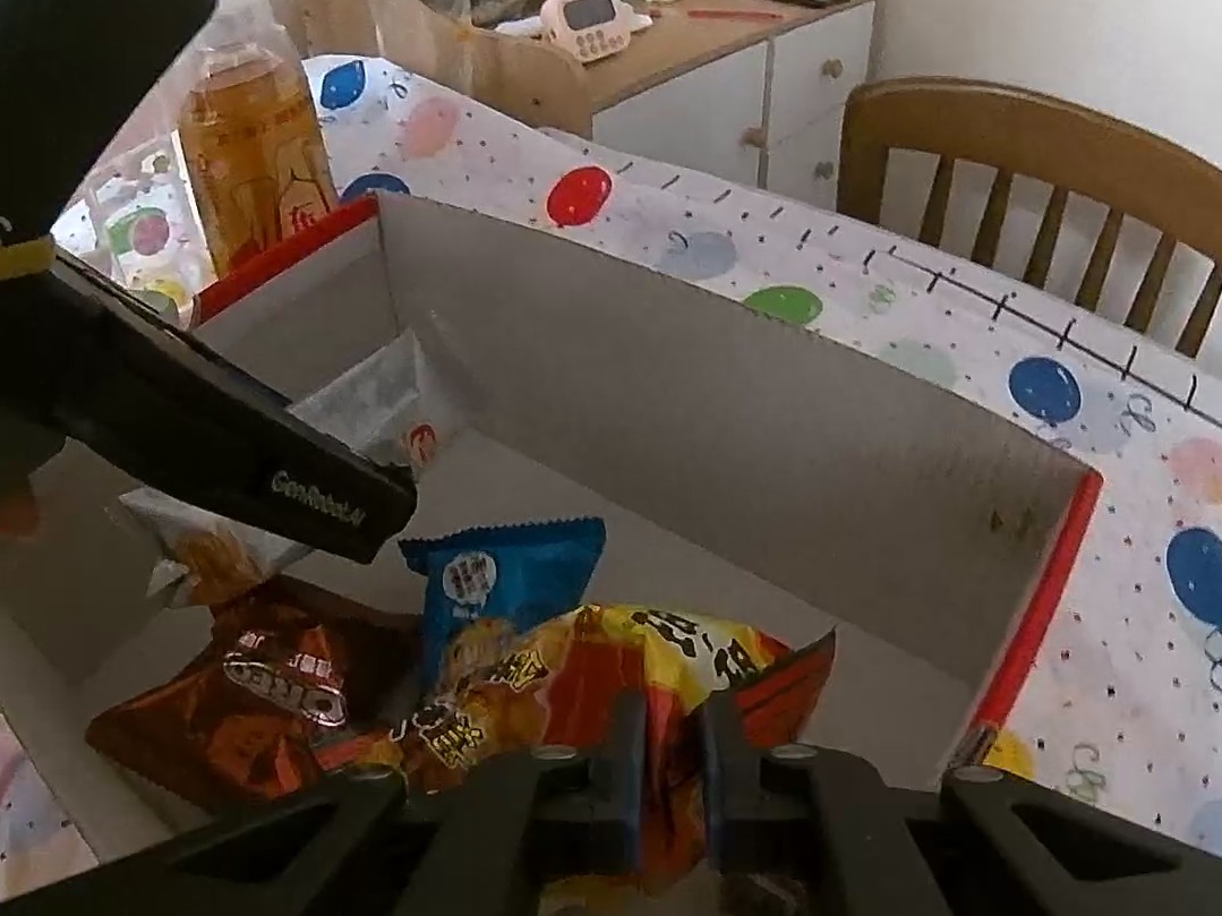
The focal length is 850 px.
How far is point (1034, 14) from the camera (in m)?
0.821
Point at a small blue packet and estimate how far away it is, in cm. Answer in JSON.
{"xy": [495, 578], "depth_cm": 25.6}
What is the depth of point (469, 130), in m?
0.490
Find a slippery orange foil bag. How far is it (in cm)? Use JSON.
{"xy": [552, 691], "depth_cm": 14.2}
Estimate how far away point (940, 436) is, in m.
0.223
